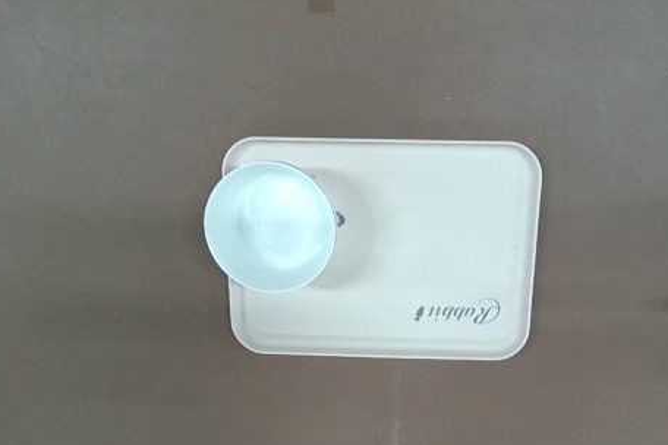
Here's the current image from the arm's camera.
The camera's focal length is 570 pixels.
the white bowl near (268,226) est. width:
0.12 m.
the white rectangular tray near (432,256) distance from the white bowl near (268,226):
0.16 m.
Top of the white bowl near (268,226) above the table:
0.05 m.
